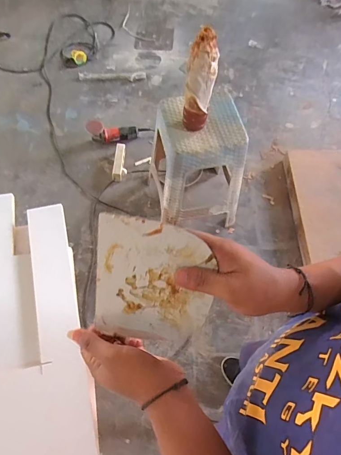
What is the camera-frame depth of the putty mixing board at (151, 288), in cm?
35.1
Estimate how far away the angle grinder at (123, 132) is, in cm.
175.0
